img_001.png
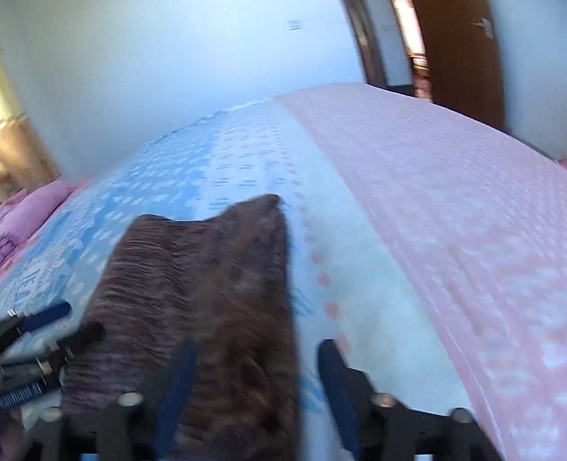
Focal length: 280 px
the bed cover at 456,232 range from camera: 23.6 centimetres
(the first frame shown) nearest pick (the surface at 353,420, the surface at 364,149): The surface at 353,420
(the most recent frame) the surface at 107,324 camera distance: 19.2 centimetres
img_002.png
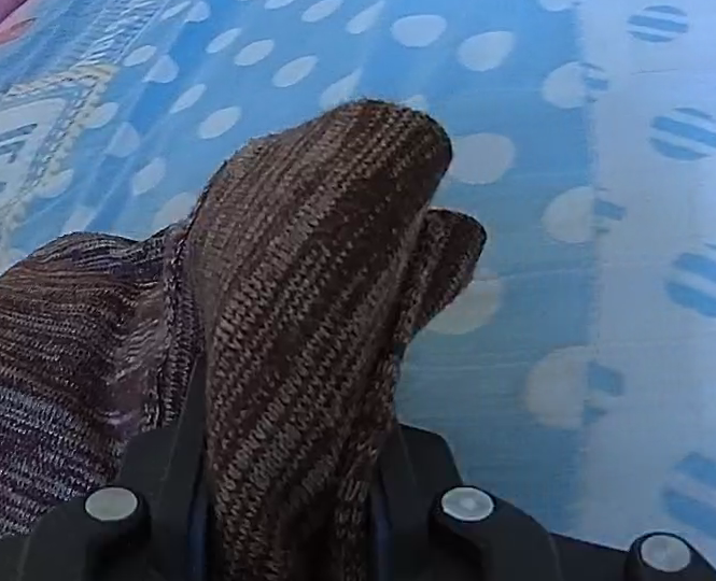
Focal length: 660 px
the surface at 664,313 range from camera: 19.5 centimetres
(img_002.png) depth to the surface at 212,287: 10.5 centimetres
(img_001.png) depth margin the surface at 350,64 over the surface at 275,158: 144.4 centimetres
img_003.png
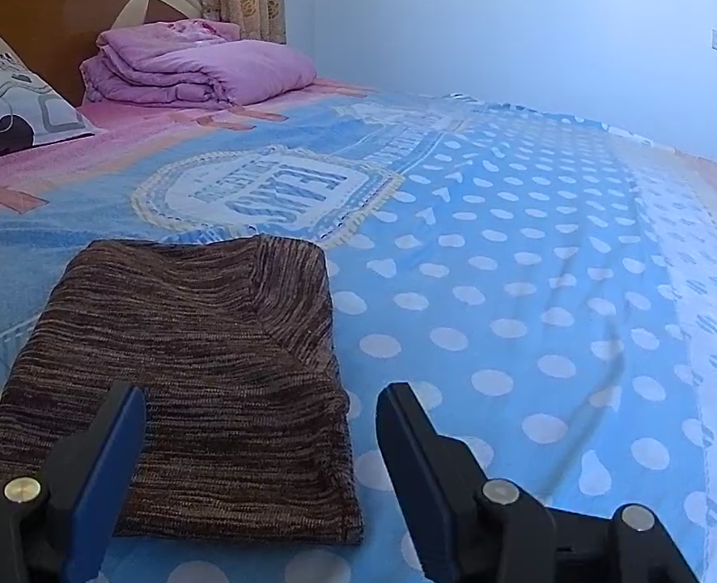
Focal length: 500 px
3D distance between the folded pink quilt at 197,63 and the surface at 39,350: 98.1 centimetres
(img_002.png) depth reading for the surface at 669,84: 24.9 centimetres
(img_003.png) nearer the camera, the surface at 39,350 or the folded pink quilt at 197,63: The surface at 39,350
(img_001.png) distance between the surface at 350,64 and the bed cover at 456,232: 221.2 centimetres
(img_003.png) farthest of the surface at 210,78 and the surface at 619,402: The surface at 210,78
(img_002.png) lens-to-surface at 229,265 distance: 10.3 centimetres
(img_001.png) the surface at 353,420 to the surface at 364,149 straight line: 43.0 centimetres
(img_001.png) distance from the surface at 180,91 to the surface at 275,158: 184.2 centimetres
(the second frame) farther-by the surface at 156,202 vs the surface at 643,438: 18.8 centimetres
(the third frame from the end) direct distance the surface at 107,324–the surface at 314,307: 17.7 centimetres
